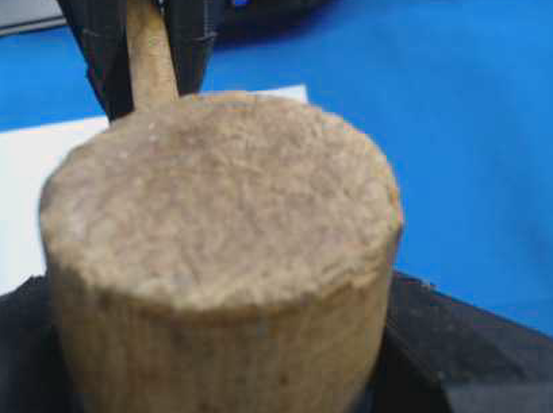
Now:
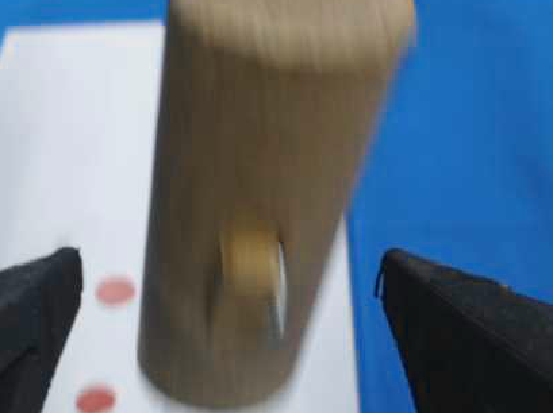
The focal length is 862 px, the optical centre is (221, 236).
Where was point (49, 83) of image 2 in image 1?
[19, 188]
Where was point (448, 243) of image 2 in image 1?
hidden
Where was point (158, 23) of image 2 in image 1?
hidden
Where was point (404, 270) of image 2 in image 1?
on the gripper
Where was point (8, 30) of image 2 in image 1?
out of view
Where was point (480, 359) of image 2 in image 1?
on the gripper
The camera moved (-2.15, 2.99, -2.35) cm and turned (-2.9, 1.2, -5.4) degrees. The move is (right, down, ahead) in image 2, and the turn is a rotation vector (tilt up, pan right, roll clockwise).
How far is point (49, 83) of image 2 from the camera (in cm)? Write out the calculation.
In image 1: (19, 188)
Lens distortion: small
Without the rotation = (19, 188) rotated by (2.9, -1.2, 5.4) degrees = (6, 124)
Parallax in x = 6 - 49 = -43 px
Pixels from centre = 6 - 221 = -215 px
Depth = (focal length * move right - pixels from centre * move ahead) / parallax = (862 * (-2.15) - (-215) * (-2.35)) / (-43) = (-1853.3 - 505.25) / (-43) = -2358.55 / (-43) = 54.9 cm
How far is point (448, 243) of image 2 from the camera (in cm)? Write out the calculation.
In image 1: hidden, so can't triangulate
Estimated depth ≈ 43.5 cm
